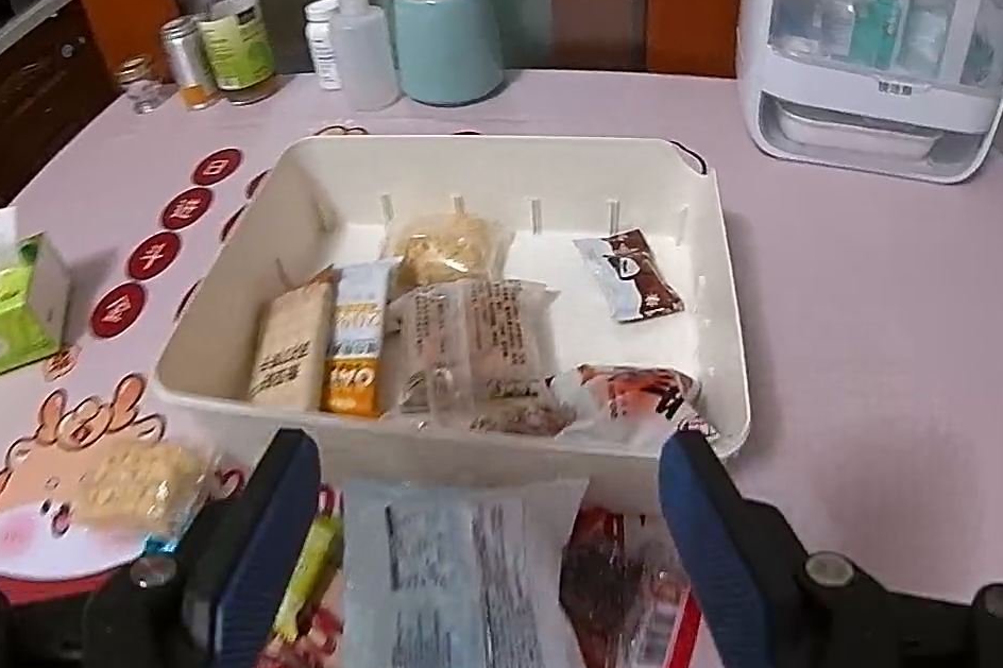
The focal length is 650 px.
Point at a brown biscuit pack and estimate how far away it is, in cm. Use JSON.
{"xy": [291, 352], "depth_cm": 39.4}
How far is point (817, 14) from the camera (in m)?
0.459
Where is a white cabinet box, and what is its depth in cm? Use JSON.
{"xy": [881, 17], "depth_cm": 44.6}
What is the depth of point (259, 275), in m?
0.434
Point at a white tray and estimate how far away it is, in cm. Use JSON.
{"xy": [720, 283], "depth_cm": 35.9}
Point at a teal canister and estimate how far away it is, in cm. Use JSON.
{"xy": [451, 33], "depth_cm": 60.7}
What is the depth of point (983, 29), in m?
0.395
